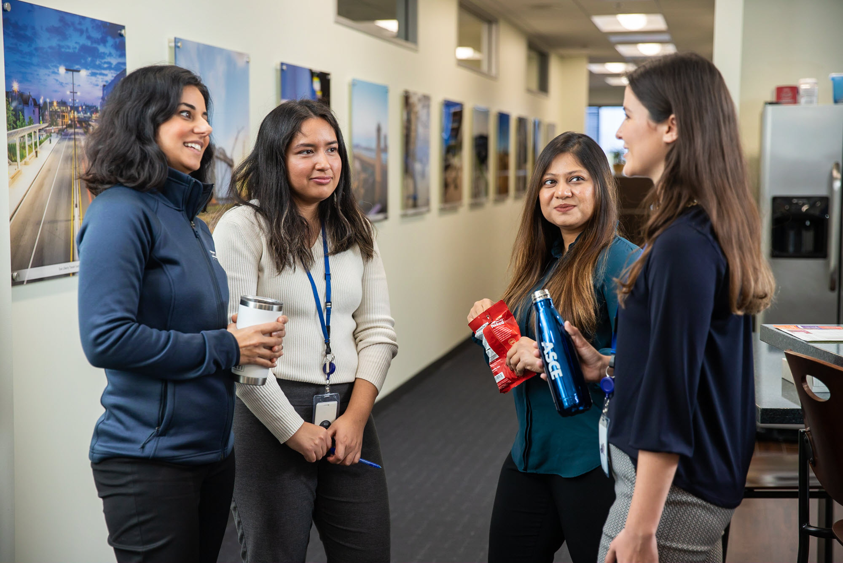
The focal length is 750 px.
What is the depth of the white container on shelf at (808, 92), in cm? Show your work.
Edge pixels: (808, 77), (808, 104)
Actual span ≈ 16.6 cm
Span in pixels = 104 - 77 = 27 px
Distance = focal length · actual span / span in pixels = 750 · 16.6 / 27 = 461.1 cm
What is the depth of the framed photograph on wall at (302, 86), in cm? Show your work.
Edge pixels: (280, 84), (330, 84)
Actual span ≈ 25.4 cm
Span in pixels = 330 - 280 = 50 px
Distance = focal length · actual span / span in pixels = 750 · 25.4 / 50 = 381.0 cm
